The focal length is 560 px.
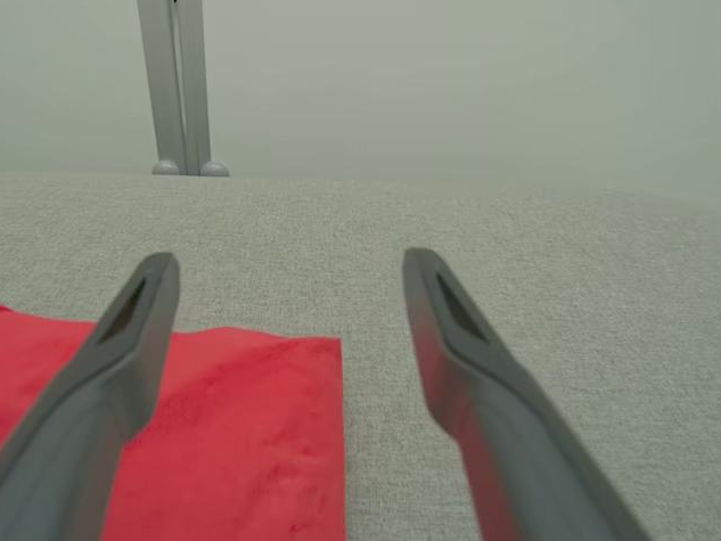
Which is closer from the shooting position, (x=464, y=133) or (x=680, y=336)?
(x=680, y=336)

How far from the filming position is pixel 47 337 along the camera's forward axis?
23.7 cm

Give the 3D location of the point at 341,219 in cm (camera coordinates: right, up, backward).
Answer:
(-1.4, 3.7, -41.5)

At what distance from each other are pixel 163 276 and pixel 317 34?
632 mm

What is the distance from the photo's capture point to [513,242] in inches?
16.28

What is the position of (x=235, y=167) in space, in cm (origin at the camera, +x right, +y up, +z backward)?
(-17.3, 14.2, -76.5)

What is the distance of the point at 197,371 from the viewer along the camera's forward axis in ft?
0.758

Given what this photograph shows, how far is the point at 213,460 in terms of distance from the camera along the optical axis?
0.674 ft

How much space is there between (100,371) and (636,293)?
0.364 metres

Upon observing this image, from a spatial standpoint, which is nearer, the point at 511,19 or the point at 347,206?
the point at 347,206

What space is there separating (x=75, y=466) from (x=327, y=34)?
0.671 meters

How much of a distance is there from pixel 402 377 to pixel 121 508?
0.148 meters

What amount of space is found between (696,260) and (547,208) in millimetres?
102

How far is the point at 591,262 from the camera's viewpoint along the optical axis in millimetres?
402

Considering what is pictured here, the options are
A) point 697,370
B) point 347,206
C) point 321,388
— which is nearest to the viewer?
point 321,388

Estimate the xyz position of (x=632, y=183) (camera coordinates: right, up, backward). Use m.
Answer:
(0.359, 0.117, -0.806)

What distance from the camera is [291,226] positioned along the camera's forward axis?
399 millimetres

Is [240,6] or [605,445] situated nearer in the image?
[605,445]

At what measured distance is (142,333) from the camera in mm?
85

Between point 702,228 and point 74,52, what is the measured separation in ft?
2.253

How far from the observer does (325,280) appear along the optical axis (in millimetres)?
347

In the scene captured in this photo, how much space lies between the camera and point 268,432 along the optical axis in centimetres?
21.9

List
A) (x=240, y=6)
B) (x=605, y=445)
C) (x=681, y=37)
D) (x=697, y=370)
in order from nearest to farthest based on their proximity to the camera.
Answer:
(x=605, y=445)
(x=697, y=370)
(x=240, y=6)
(x=681, y=37)
